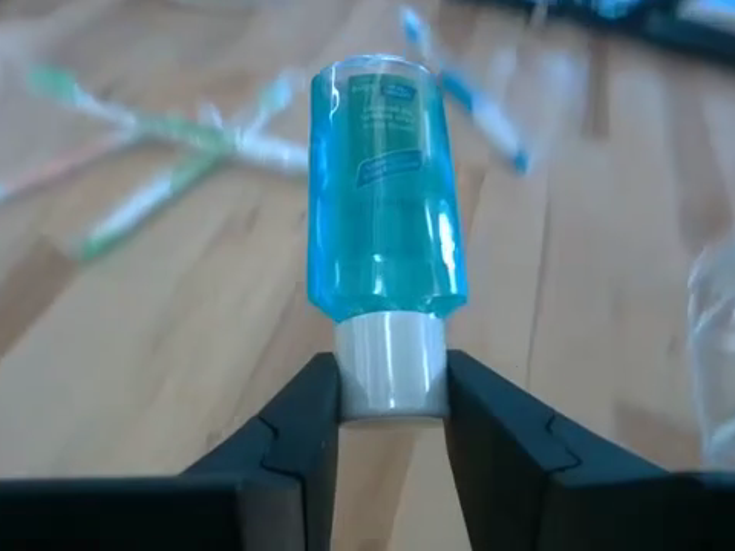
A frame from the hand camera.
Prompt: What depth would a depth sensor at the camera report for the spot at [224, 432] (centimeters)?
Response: 19.9 centimetres

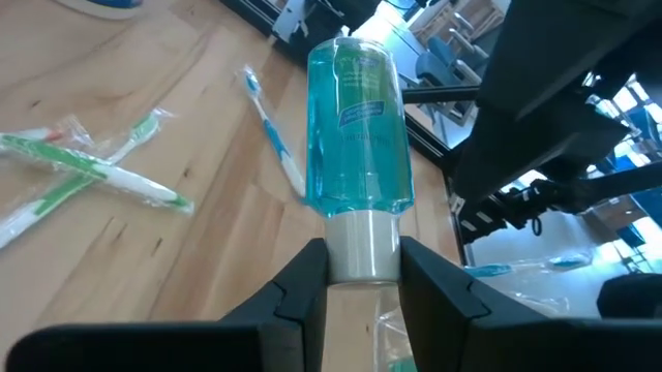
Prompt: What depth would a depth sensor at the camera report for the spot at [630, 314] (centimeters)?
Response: 63.8 centimetres

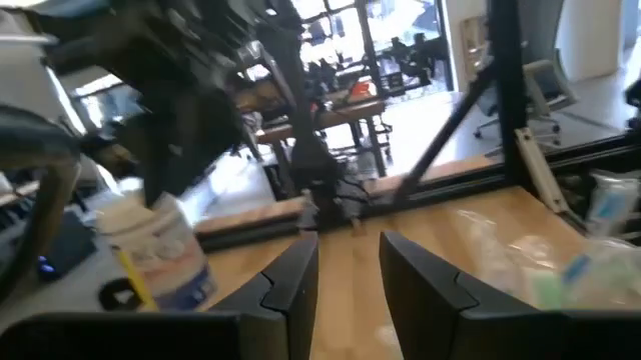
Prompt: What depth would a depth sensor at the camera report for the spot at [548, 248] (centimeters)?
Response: 43.0 centimetres

